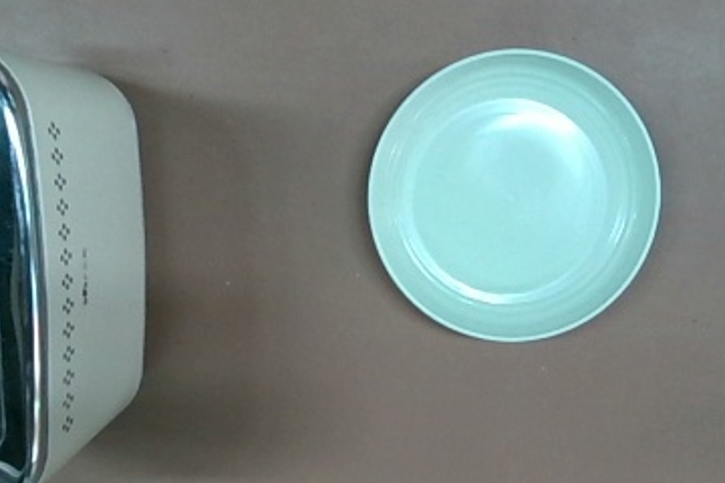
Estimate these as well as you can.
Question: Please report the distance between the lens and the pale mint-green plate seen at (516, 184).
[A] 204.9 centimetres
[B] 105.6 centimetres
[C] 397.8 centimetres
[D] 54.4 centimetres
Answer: [D]

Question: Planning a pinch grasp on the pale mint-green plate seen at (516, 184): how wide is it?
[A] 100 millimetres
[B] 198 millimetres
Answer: [B]

